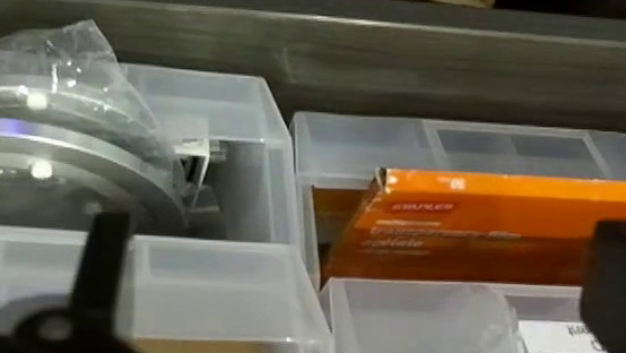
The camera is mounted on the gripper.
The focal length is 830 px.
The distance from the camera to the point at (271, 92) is forty-eight centimetres.
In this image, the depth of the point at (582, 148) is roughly fifty-two centimetres.
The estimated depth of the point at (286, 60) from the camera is forty-seven centimetres.
